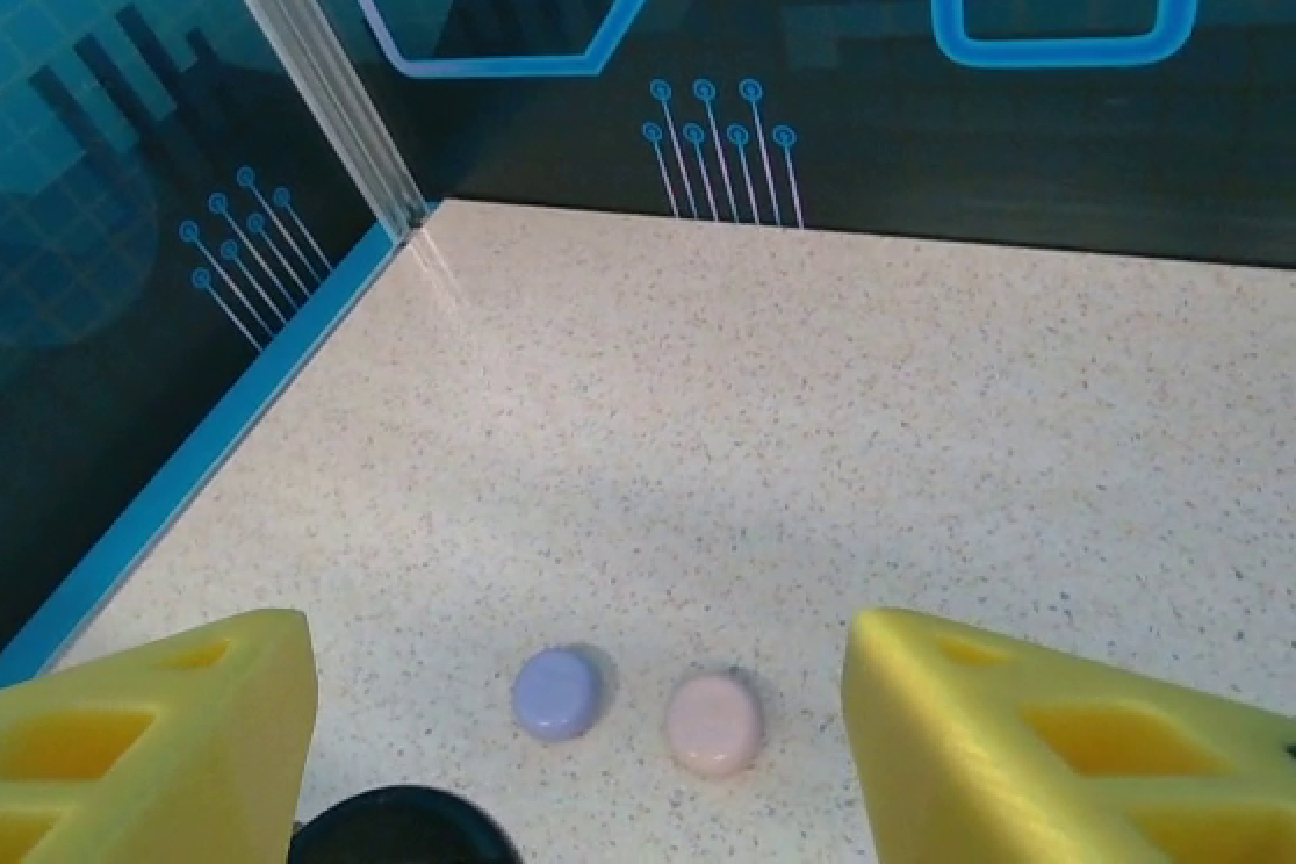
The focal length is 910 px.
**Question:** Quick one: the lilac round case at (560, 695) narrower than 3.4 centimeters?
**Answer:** No

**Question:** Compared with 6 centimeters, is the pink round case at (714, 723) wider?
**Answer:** No

